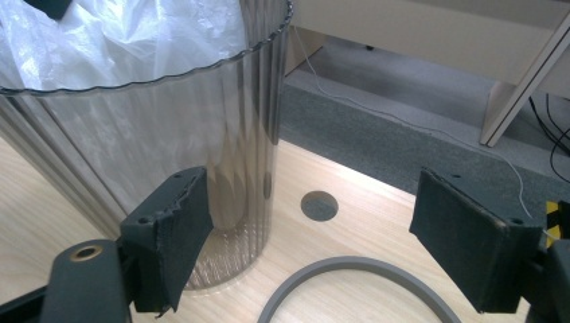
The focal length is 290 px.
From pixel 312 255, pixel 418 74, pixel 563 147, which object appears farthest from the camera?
pixel 418 74

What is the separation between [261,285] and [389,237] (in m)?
0.164

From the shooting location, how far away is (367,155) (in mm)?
1373

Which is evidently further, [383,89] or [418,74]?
[418,74]

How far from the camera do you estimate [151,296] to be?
0.068 m

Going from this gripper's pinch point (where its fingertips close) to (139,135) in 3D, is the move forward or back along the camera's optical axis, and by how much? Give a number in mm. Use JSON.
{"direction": "forward", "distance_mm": 26}

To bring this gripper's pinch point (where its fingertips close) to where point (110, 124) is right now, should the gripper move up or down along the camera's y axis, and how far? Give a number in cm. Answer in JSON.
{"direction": "up", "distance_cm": 2.3}

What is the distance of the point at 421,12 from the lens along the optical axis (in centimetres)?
125.4

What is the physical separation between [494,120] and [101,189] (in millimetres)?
1646

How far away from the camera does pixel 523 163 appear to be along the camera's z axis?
4.478 feet

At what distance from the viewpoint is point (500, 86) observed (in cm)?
153.9

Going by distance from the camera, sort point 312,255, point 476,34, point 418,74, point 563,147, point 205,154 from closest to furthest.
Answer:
point 205,154 → point 312,255 → point 476,34 → point 563,147 → point 418,74

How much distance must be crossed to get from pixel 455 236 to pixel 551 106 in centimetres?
218.8

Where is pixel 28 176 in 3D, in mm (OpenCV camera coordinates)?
(-363, 21, 412)

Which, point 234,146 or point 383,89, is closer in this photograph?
point 234,146

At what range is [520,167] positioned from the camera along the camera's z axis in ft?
4.416

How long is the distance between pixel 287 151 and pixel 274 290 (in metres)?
0.214

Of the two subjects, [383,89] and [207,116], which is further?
[383,89]

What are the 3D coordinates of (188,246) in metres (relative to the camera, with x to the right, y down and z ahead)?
(-0.027, 0.024, 0.082)

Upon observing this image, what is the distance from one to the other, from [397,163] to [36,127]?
53.77 inches

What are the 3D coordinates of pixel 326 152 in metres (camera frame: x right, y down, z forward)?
(0.194, -0.043, 1.375)

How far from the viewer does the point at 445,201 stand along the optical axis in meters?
0.081

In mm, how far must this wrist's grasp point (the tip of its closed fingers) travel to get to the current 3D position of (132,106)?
82

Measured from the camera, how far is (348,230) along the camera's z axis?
0.363 metres

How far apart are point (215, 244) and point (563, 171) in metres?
1.724

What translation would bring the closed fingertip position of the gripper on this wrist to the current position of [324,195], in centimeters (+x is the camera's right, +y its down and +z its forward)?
(4.6, 4.0, 28.8)

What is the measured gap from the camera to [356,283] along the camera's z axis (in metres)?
0.318
